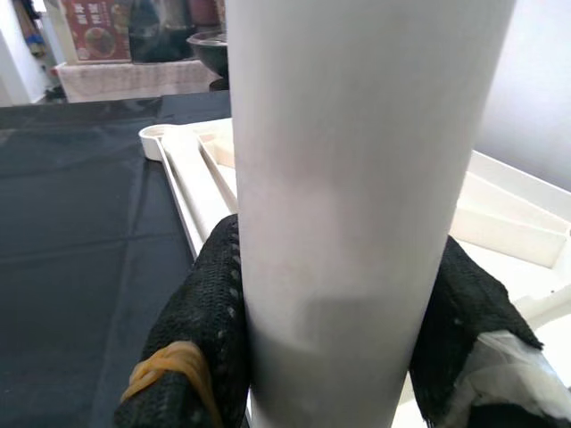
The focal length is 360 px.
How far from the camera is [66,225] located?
382 mm

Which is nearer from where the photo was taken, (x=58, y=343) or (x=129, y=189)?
(x=58, y=343)

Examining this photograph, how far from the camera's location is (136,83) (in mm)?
1200

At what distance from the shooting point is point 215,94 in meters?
0.81

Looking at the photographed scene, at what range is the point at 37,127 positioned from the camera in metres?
0.65

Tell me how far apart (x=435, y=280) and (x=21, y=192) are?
0.52 meters

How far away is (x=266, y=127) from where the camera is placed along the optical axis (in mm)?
54

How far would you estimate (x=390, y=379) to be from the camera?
66 millimetres

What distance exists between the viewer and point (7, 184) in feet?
1.52

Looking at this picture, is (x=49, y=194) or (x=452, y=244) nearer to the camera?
(x=452, y=244)

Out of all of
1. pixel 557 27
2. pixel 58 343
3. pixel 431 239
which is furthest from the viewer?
pixel 557 27

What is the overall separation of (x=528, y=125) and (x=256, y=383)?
508 mm

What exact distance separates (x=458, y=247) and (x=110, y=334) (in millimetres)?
261

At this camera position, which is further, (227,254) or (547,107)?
(547,107)

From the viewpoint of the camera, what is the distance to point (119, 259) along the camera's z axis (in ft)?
1.09

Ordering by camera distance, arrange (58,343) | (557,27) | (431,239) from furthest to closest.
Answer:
1. (557,27)
2. (58,343)
3. (431,239)

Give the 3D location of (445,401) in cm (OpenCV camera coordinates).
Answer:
(2.6, 3.3, 6.2)

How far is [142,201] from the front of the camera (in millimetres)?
420

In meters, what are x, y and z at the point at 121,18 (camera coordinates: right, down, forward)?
(-0.523, -0.590, 1.132)

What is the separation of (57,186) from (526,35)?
605 mm

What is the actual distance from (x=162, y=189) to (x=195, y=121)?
24.7cm

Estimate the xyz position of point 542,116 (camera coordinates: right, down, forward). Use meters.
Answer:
(0.302, -0.108, 0.436)
